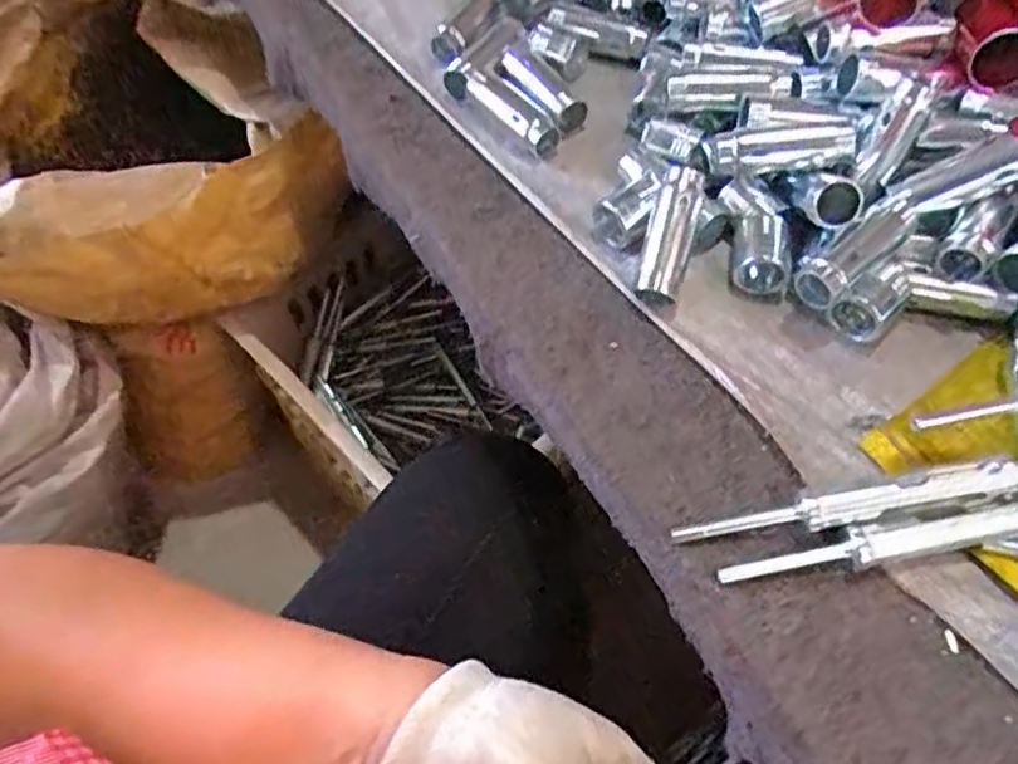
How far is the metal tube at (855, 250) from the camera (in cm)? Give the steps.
Edge pixels: (798, 298), (907, 203)
True size ~ 7.3 cm
Size in the image = sqrt((907 - 798)**2 + (298 - 203)**2) = 145 px
Focal length ~ 760 px
Distance from the camera = focal length * true size / size in the image = 760 * 7.3 / 145 = 38.3 cm
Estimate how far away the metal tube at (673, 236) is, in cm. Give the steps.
Edge pixels: (686, 166), (654, 302)
True size ~ 7.3 cm
Size in the image = sqrt((686 - 654)**2 + (302 - 166)**2) = 140 px
Distance from the camera = focal length * true size / size in the image = 760 * 7.3 / 140 = 39.6 cm
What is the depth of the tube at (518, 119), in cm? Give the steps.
Edge pixels: (467, 76), (556, 148)
True size ~ 7.1 cm
Size in the image = sqrt((556 - 467)**2 + (148 - 76)**2) = 114 px
Distance from the camera = focal length * true size / size in the image = 760 * 7.1 / 114 = 47.3 cm
